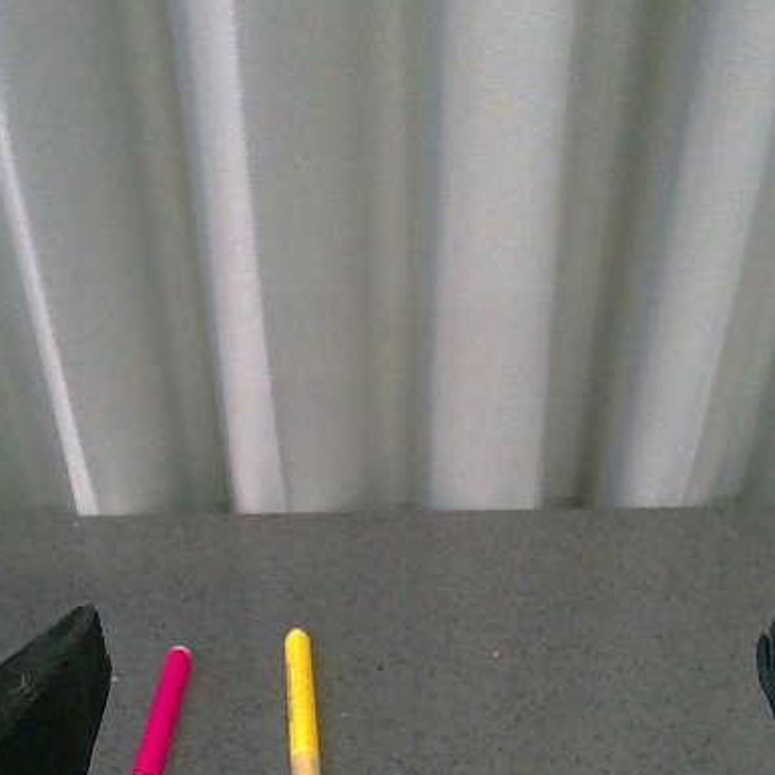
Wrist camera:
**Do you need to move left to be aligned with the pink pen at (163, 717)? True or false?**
True.

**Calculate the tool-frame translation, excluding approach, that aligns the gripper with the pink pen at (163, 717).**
Left: 11.9 centimeters and down: 28.5 centimeters.

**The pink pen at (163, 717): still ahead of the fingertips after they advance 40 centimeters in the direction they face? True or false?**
False.

